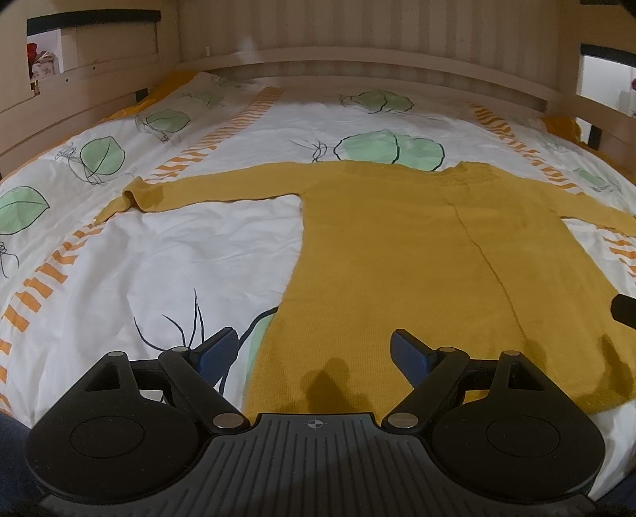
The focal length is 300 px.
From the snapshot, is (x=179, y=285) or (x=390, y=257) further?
(x=390, y=257)

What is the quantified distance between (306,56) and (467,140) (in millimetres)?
790

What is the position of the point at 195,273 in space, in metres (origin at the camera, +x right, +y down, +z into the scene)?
(-0.109, 0.007, 0.257)

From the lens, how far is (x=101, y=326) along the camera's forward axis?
19.4 centimetres

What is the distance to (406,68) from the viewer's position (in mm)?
996

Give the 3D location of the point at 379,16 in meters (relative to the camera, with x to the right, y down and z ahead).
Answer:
(0.267, -1.023, 0.872)

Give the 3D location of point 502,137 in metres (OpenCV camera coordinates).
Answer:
(0.568, -0.386, 0.698)

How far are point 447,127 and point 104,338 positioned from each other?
34.96 inches

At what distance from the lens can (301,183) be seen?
410 millimetres

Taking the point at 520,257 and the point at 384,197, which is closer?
the point at 520,257

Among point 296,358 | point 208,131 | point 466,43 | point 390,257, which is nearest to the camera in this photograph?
point 296,358

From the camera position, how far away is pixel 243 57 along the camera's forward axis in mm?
1014

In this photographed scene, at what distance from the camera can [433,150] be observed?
1.760 feet

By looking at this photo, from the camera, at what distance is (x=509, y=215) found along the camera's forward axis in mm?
336

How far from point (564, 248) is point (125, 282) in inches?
19.81

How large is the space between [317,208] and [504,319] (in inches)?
9.42

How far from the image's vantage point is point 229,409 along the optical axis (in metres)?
0.07

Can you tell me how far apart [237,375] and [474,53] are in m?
1.41

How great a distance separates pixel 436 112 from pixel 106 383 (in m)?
1.08

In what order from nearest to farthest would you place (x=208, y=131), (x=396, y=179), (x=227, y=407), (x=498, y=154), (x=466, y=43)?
(x=227, y=407) → (x=396, y=179) → (x=498, y=154) → (x=208, y=131) → (x=466, y=43)

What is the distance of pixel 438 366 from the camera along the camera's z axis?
3.35 inches

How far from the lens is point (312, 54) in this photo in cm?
99.4

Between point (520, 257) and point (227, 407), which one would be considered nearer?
point (227, 407)
